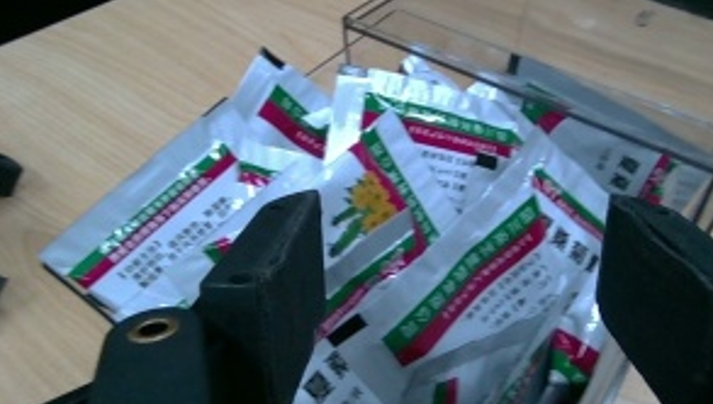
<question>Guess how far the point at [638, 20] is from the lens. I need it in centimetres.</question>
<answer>Approx. 30.9 cm</answer>
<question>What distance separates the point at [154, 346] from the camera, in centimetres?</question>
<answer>Approx. 6.5 cm</answer>
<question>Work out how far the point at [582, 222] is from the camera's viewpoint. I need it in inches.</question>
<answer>Approx. 6.9 in</answer>
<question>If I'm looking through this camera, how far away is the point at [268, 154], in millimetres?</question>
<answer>Approx. 179 mm</answer>
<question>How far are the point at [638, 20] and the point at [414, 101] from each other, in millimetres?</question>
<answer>Approx. 213 mm</answer>
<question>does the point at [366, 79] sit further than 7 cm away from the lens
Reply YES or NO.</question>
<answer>YES</answer>
